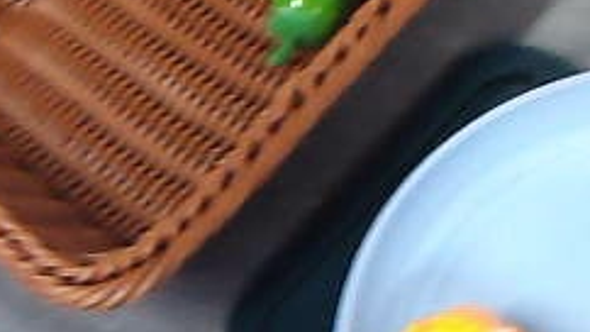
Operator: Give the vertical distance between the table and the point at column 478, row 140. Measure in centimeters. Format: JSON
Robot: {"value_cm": 3.1}
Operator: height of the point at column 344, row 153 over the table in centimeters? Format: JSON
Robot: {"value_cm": 0.0}
